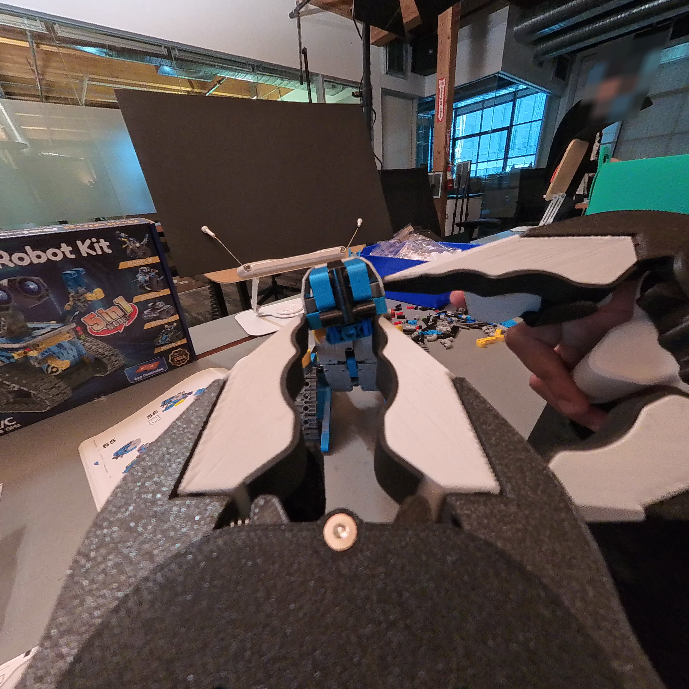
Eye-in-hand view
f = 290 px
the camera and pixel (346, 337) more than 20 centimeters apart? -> No
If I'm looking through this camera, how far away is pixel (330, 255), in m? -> It's roughly 0.560 meters from the lens.
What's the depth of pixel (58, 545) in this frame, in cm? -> It's about 23.1 centimeters away.
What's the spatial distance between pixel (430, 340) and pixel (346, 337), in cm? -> About 38.1 centimeters apart.
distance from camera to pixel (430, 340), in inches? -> The depth is 19.2 inches.
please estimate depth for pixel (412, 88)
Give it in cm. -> 497.7 centimeters or so.
